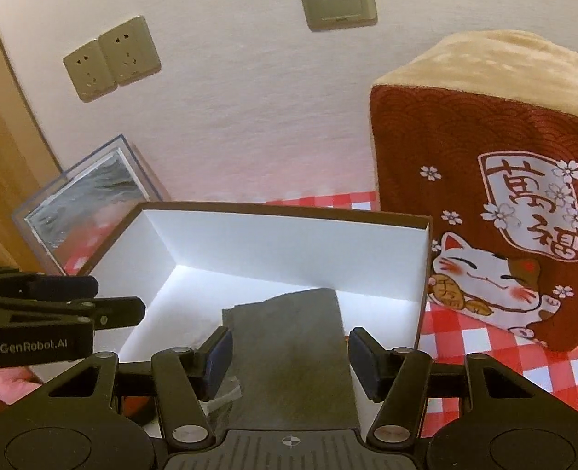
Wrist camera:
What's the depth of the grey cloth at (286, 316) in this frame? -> Roughly 34.7 cm.
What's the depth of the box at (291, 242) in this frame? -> Roughly 34.4 cm.
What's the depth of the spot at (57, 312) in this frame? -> Roughly 13.9 cm.
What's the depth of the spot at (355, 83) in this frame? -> Roughly 40.4 cm.
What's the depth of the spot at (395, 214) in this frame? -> Roughly 27.1 cm.
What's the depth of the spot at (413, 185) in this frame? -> Roughly 26.1 cm.
